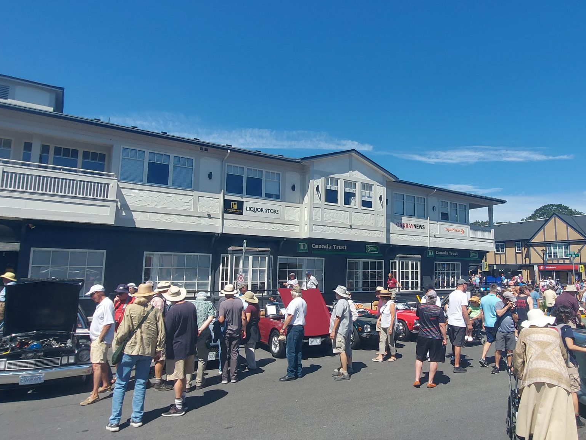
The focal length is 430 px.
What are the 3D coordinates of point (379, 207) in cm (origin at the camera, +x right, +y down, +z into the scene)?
(408, -56, 1947)

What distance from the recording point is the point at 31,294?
323 inches

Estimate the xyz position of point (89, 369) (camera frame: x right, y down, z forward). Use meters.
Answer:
(-3.28, 2.44, 7.45)

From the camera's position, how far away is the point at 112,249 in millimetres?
15092

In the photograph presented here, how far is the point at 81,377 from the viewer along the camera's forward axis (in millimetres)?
8147

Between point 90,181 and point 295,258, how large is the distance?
8.09 metres

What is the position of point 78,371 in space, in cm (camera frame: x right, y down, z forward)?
(-341, 245, 737)

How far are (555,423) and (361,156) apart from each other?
52.7ft

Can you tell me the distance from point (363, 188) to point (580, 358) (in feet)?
45.8

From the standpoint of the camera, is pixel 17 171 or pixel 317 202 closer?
pixel 17 171

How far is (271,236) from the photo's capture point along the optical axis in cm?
1718

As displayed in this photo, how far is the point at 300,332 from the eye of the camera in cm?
822

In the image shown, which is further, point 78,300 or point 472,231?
point 472,231

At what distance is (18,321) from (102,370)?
212 cm

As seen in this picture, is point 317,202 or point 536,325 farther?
point 317,202

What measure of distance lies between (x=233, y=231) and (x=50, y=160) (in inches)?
252

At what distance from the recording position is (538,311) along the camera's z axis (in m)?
4.42

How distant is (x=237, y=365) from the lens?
28.0 feet

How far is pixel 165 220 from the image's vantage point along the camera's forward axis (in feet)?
51.0

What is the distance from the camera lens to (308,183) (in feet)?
58.9

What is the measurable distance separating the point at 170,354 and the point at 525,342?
4.92m

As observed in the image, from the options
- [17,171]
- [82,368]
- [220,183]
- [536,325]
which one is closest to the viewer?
[536,325]

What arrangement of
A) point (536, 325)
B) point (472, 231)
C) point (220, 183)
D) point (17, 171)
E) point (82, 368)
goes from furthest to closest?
point (472, 231), point (220, 183), point (17, 171), point (82, 368), point (536, 325)
